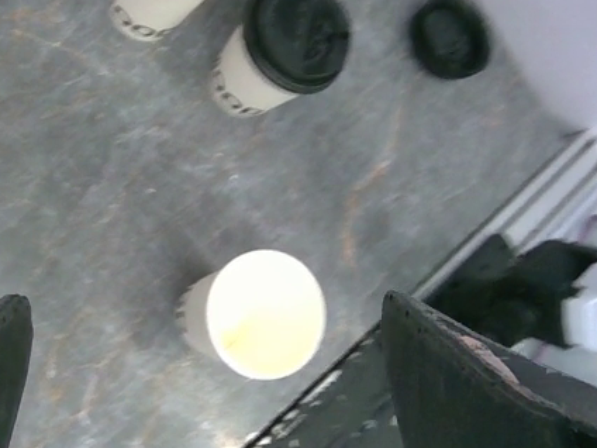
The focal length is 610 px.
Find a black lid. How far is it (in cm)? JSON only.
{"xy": [294, 24], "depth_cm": 45.2}
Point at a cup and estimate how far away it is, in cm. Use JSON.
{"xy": [252, 307], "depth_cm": 45.4}
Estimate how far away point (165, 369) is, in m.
0.502
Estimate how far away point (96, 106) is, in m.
0.511
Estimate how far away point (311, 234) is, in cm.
57.1
